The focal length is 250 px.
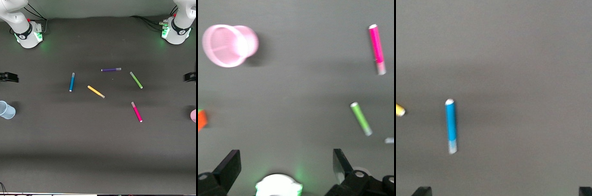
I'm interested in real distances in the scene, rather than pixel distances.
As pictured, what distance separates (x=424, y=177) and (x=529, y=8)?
47.7 cm

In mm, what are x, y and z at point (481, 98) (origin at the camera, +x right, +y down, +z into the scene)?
(-24, 2, 523)

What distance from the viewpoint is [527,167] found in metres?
0.57

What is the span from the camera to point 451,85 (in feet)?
1.72

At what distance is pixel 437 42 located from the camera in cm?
49.4

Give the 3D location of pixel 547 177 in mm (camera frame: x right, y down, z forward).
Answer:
(127, 188, 573)

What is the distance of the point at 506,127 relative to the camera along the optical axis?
0.54 metres

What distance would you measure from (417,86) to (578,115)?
0.34 meters

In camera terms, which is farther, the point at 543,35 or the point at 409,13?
the point at 409,13

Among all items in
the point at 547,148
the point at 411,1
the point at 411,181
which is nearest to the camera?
the point at 411,1

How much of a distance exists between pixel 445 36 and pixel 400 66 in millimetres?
119

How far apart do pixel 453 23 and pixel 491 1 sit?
0.268 feet

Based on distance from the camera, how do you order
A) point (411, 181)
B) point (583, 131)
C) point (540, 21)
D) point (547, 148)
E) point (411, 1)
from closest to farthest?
1. point (540, 21)
2. point (411, 1)
3. point (583, 131)
4. point (547, 148)
5. point (411, 181)

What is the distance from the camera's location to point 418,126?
0.58 meters

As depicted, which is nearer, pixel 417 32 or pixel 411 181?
pixel 417 32

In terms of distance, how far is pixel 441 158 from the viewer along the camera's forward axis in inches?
23.89

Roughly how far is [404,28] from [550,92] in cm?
30.7

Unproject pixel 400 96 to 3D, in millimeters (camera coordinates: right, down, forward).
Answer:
(-201, -3, 558)

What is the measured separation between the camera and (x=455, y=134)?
1.867 feet

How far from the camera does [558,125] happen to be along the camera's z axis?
51.4 centimetres

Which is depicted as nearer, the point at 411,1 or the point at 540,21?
the point at 540,21

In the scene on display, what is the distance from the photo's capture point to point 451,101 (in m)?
0.53

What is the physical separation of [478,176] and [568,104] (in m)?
0.28
